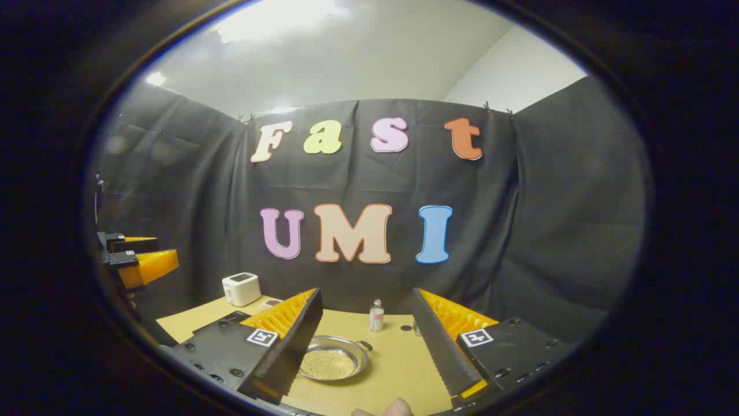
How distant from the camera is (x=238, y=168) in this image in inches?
35.16

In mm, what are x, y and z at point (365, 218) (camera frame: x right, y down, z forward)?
(-22, 32, 843)

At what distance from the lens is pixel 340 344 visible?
0.497 metres

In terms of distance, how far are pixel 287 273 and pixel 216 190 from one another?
2.351ft

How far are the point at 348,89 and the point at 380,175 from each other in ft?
3.120

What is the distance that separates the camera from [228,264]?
86.7 centimetres

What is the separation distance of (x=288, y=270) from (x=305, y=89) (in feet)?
4.735

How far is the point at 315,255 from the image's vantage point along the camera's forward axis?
861mm

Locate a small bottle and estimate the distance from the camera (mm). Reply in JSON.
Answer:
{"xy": [376, 315], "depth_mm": 659}

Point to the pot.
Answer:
(332,359)

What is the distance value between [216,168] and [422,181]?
119.7cm

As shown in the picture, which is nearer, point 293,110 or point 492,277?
point 492,277

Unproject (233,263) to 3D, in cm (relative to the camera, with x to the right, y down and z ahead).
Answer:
(-86.6, 36.3, 88.7)

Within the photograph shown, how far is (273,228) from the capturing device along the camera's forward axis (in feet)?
2.868

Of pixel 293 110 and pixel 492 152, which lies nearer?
pixel 492 152

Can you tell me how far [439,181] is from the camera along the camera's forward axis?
0.816 meters

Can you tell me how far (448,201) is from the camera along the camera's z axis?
81.0 centimetres

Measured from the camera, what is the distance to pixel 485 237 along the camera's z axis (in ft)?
2.551
